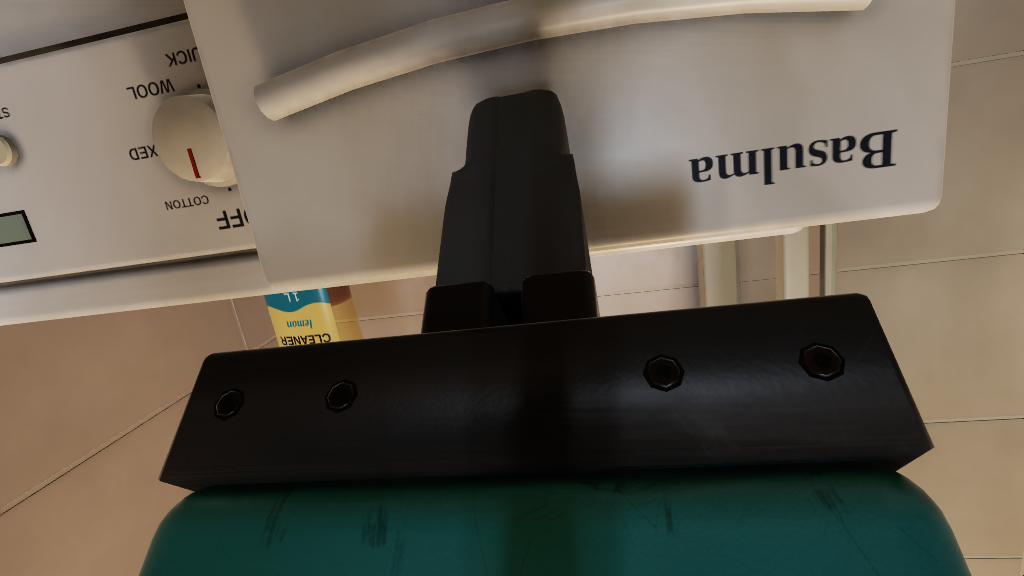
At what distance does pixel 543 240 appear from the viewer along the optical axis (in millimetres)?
86

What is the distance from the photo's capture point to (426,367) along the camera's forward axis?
0.230 ft

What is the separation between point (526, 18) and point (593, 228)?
0.182 feet

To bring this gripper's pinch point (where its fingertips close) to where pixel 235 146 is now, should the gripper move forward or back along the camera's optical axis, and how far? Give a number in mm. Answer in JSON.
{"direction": "forward", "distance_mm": 24}

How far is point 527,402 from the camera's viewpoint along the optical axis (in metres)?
0.06

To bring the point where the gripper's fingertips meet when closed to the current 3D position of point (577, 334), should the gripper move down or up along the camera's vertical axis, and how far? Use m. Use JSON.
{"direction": "down", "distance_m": 0.039}

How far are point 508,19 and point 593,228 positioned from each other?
0.06m

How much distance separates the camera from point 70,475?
20.02 inches

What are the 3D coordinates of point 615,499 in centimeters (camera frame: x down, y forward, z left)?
(2.3, 5.6, -1.1)

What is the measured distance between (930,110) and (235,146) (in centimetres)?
18.5

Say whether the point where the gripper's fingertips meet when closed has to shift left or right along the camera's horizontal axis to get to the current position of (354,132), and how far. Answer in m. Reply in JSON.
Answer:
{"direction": "left", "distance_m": 0.049}

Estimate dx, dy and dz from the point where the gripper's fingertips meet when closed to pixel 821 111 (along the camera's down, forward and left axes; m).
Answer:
(-0.011, -0.002, -0.072)

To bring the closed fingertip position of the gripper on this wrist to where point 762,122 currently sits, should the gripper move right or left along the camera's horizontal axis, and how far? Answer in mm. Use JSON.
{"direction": "right", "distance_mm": 59}

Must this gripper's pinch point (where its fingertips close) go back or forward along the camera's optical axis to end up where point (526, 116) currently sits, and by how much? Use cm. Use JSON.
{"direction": "back", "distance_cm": 2.2}

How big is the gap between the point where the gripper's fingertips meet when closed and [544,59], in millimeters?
27

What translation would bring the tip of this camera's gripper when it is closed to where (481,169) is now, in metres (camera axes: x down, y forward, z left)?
(0.010, -0.028, 0.010)

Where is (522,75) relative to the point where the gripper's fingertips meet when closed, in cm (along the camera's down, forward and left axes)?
(-2.3, 0.6, 0.1)

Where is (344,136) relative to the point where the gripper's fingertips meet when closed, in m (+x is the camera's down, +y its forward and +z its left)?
(-0.011, 0.018, 0.052)

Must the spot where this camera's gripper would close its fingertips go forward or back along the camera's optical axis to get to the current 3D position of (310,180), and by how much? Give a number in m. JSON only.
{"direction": "forward", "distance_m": 0.023}

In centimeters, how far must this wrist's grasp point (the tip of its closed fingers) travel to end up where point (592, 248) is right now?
3.3
